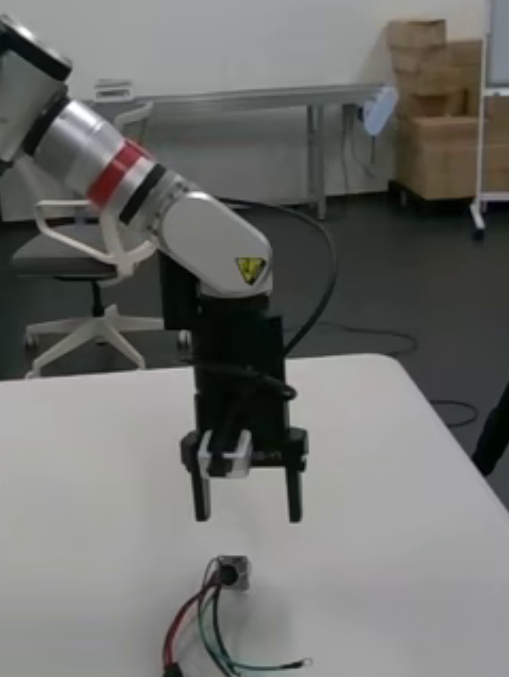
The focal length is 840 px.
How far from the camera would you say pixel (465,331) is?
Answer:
3.475 m
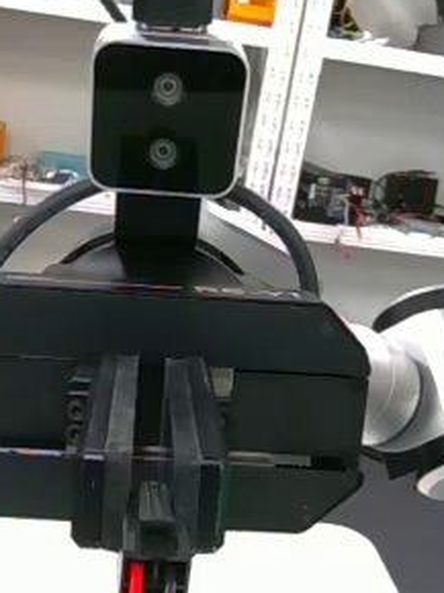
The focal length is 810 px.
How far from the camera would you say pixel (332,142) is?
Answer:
3.228 m
